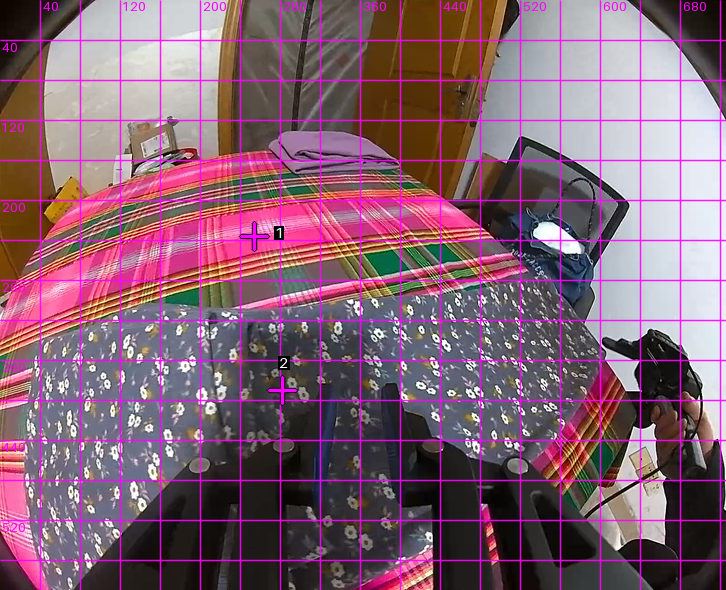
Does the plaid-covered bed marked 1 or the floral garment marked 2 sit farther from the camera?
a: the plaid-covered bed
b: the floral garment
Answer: a: the plaid-covered bed
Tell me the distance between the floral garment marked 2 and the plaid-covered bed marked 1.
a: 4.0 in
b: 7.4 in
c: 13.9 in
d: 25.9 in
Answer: b: 7.4 in
